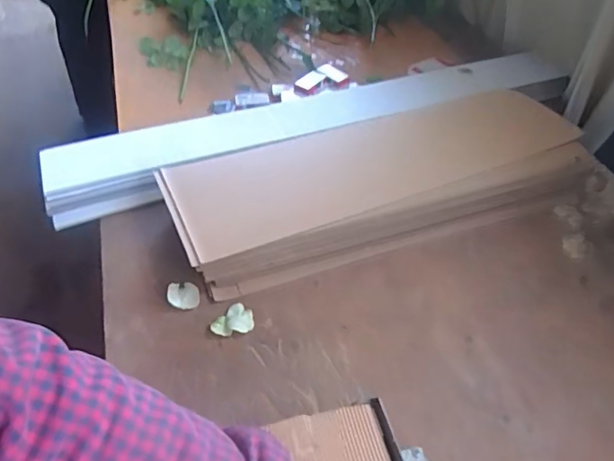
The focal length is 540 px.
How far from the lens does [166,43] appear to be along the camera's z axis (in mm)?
1142

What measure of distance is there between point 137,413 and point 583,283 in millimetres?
702

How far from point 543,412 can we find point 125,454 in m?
0.52

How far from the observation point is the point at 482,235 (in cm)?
83.3

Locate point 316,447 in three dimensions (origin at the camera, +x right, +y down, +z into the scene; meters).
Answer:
(0.008, 0.181, 0.455)

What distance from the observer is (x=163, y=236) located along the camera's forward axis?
2.685ft

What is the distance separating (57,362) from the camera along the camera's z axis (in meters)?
0.33

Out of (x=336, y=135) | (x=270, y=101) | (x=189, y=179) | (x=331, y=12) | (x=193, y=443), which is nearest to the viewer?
(x=193, y=443)

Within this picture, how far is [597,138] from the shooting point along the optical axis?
1.01 metres

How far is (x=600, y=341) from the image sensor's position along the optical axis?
0.73 meters

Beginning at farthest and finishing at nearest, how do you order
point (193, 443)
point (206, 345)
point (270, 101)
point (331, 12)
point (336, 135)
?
point (331, 12) → point (270, 101) → point (336, 135) → point (206, 345) → point (193, 443)

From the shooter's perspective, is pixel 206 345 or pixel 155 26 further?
pixel 155 26

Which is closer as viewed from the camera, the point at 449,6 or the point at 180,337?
the point at 180,337

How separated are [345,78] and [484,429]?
72.3 centimetres

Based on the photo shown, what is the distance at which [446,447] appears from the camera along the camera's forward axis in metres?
0.63

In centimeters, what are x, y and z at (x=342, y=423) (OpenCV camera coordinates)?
(3.1, 16.5, 46.7)

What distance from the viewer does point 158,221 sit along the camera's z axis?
2.747 ft

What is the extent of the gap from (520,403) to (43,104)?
6.749 feet

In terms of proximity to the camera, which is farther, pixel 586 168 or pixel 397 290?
pixel 586 168

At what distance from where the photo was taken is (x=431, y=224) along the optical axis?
83.4 centimetres

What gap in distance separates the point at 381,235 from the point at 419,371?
0.21 m

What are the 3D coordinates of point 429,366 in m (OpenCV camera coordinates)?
(0.155, 0.172, 0.692)

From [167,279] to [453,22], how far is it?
1.01 m
